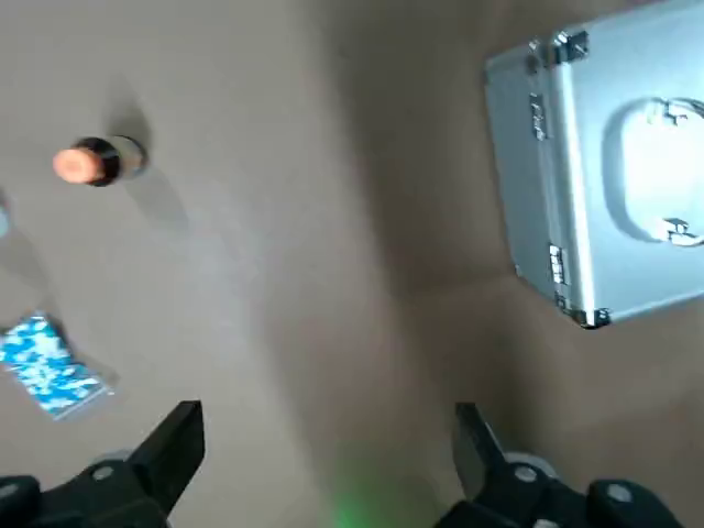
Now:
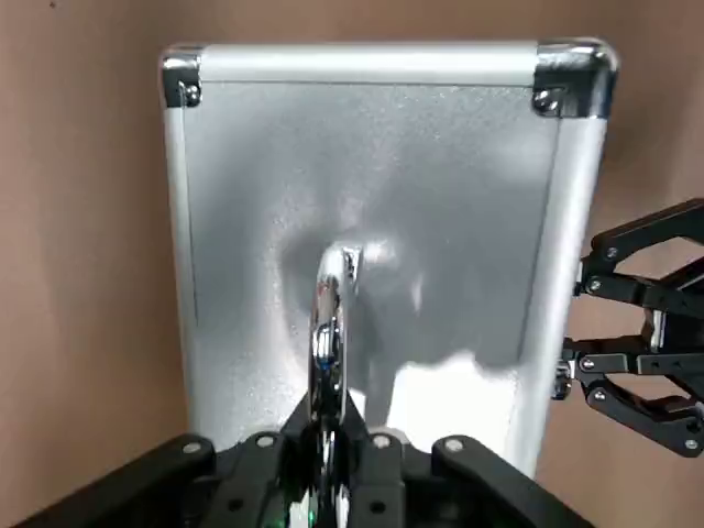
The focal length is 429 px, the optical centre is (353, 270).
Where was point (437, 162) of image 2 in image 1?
out of view
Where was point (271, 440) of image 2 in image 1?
on the gripper
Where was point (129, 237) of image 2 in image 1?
[411, 192]
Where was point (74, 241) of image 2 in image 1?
[377, 206]
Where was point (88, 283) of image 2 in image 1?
[390, 232]
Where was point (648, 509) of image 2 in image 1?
out of view
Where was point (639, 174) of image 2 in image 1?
out of view
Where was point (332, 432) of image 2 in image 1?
on the gripper
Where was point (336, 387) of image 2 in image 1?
moved
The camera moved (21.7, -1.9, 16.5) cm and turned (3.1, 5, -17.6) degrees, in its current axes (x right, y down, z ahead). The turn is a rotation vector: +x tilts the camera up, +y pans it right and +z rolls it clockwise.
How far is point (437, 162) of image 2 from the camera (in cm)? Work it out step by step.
Same point in image 1: out of view, so can't triangulate
Estimated depth ≈ 14.6 cm
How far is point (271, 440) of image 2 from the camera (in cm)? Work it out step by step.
Same point in image 1: it moves with the camera, so can't triangulate
Estimated depth ≈ 10.9 cm
